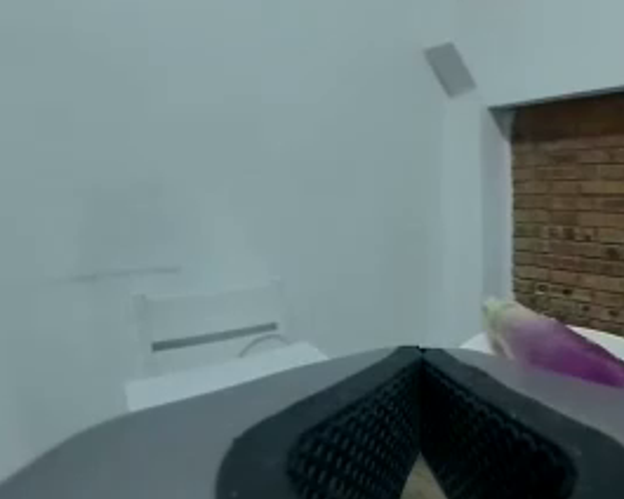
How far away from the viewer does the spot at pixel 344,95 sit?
Depth: 39.5 inches.
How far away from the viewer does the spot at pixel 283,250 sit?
Depth: 38.4 inches.
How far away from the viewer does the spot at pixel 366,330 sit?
Depth: 45.4 inches.
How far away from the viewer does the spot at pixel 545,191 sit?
Depth: 44.9 inches.
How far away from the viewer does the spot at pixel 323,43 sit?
Depth: 37.0 inches.
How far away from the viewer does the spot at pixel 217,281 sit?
Depth: 35.4 inches.
